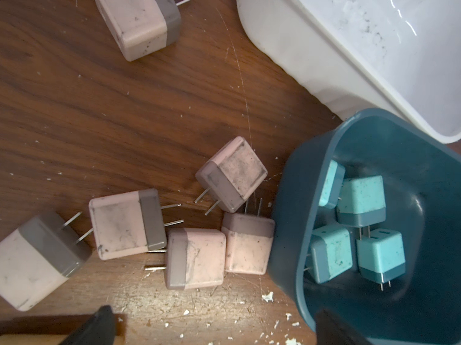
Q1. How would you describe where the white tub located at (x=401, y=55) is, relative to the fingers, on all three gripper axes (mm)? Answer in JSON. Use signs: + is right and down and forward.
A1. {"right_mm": 216, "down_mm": -112, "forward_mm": 211}

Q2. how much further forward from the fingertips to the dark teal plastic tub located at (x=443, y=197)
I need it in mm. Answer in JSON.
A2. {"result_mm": 136}

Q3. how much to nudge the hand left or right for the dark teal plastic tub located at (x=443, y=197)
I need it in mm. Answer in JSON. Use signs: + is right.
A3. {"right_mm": 257}

